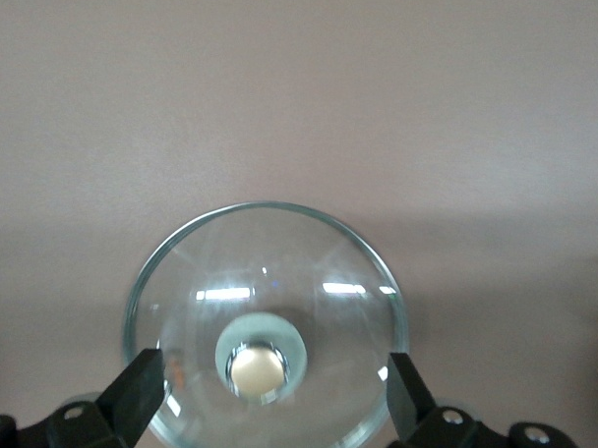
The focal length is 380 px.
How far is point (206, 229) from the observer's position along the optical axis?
0.323m

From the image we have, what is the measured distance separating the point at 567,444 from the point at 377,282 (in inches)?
9.24

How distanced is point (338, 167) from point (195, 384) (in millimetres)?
226

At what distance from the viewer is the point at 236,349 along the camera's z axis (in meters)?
0.277

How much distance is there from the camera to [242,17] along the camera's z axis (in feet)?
1.039

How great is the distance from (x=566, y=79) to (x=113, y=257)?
415 millimetres

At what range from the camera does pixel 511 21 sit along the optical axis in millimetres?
320

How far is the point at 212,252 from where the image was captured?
32.5 cm

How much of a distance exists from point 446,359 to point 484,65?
255 mm

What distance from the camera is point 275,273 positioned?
0.326 metres

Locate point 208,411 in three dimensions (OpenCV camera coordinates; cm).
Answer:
(-8.0, 16.5, 33.1)

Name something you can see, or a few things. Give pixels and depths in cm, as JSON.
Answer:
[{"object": "knob", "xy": [256, 368], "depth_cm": 26.8}, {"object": "lid", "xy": [269, 255], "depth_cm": 32.5}]

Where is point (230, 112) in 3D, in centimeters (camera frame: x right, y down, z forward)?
(-5.7, -9.3, 32.0)

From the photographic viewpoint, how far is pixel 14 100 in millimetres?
316

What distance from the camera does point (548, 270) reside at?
0.330 m
